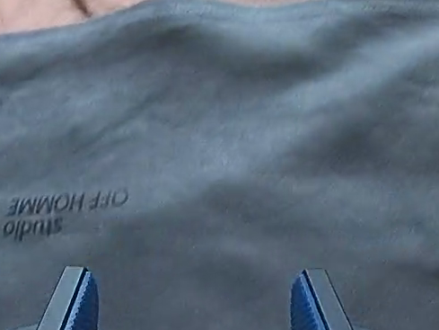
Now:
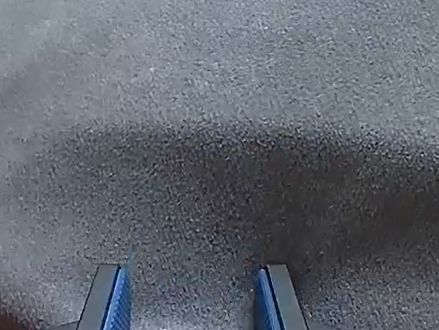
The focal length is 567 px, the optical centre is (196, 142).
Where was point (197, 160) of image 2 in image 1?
out of view
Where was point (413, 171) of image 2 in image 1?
out of view
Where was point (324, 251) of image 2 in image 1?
out of view
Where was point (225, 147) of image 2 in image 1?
out of view
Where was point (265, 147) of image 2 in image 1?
out of view
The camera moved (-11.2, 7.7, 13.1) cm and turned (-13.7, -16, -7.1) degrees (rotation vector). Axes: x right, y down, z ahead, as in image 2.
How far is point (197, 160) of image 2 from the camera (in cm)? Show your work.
Same point in image 1: out of view, so can't triangulate
Depth by eye ≈ 14.4 cm
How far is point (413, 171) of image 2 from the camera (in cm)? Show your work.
Same point in image 1: out of view, so can't triangulate
Depth by eye ≈ 12.0 cm
